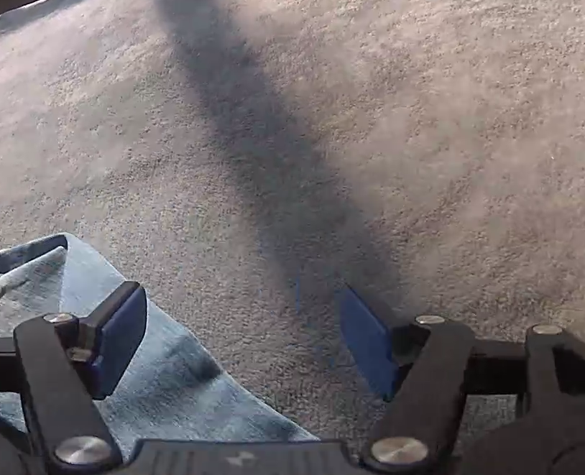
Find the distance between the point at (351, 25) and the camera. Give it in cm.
I'd say 39.7 cm.

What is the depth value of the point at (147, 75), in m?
I'd estimate 0.453 m.

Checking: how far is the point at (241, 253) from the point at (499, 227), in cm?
Roughly 13.8 cm.

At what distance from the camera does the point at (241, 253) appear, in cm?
That's 29.7 cm.

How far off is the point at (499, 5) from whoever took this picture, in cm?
35.6 cm or so.

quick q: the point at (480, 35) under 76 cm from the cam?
Yes.

